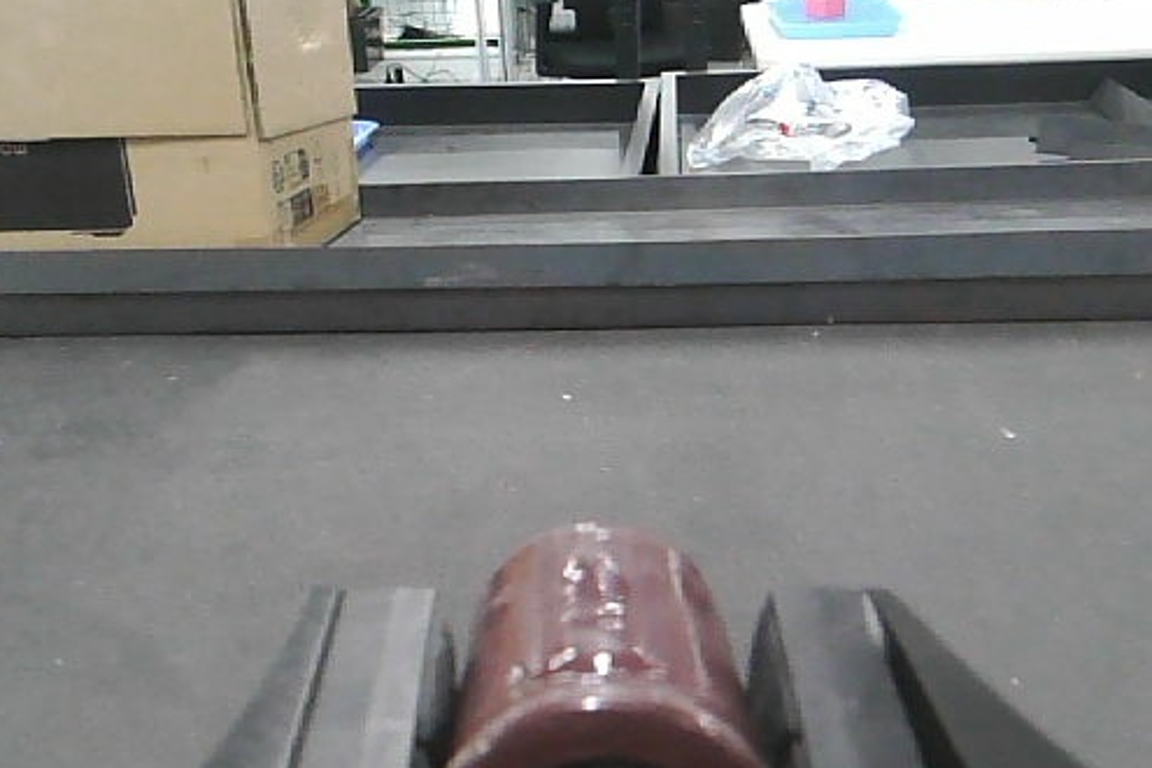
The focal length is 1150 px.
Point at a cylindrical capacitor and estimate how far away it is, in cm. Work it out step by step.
Pixel: (601, 748)
Opposite edges: (452, 740), (757, 740)
Size in pixels = 757 − 452 = 305 px
True size ≈ 2.5 cm
Distance = focal length × true size ÷ size in pixels = 1150 × 2.5 ÷ 305 = 9.4 cm
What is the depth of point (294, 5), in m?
0.939
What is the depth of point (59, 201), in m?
0.911
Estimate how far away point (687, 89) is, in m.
1.650
